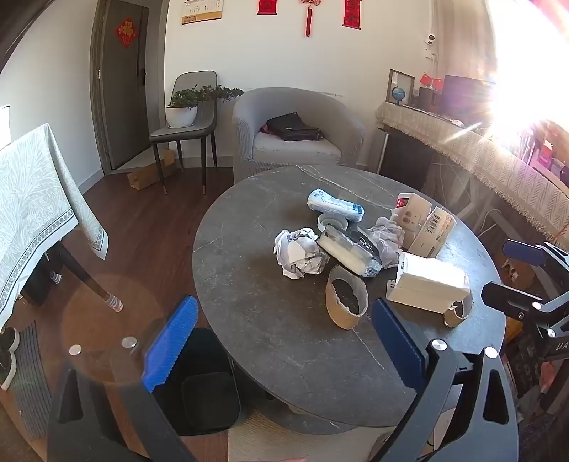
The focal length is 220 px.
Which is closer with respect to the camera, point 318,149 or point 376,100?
point 318,149

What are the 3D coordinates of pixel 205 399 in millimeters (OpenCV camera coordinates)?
(-220, 464, 463)

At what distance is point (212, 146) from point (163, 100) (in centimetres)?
61.8

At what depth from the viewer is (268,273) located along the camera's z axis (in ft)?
0.724

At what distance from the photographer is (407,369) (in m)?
0.063

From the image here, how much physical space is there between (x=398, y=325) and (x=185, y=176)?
1.763 metres

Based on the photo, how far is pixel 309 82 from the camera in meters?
1.314

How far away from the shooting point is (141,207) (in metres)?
1.216

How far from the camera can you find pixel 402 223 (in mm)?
252

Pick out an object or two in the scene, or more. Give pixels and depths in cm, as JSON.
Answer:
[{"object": "black bin", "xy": [199, 382], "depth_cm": 50.4}, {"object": "glossy tissue pack", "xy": [336, 206], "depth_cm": 27.2}]

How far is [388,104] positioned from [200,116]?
138.9 centimetres

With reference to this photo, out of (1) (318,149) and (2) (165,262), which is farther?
(1) (318,149)

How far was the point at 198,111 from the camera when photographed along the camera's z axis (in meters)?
1.266

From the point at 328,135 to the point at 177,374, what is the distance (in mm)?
1384

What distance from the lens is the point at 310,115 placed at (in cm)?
130.8

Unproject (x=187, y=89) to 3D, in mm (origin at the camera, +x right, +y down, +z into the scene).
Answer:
(-586, -904, 1038)

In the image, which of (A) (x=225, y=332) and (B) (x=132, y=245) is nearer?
(A) (x=225, y=332)

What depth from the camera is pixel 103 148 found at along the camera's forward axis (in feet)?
4.994
